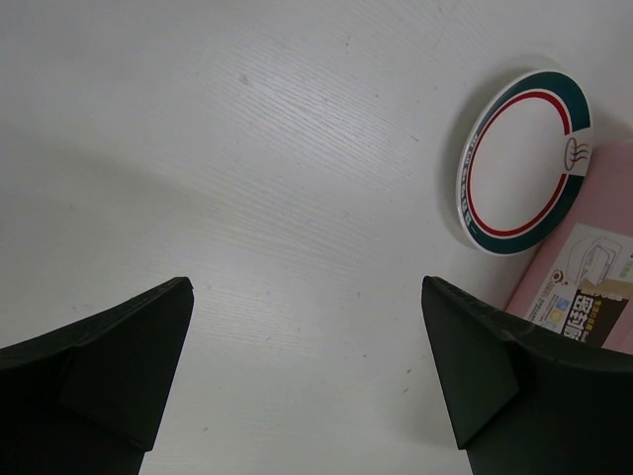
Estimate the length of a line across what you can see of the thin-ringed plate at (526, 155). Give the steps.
True span ≈ 17.5 cm
Edges: (488, 251), (560, 72)
Apparent span = √((560 − 488)² + (251 − 72)²) = 193 px
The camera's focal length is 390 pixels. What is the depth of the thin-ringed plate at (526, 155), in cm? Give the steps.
Depth = focal length × true span / apparent span = 390 × 17.5 / 193 = 35.4 cm
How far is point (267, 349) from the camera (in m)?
0.337
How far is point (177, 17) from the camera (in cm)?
22.6
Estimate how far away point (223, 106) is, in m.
0.253
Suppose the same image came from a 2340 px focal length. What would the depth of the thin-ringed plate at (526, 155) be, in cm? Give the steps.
Depth = focal length × true span / apparent span = 2340 × 17.5 / 193 = 212.2 cm
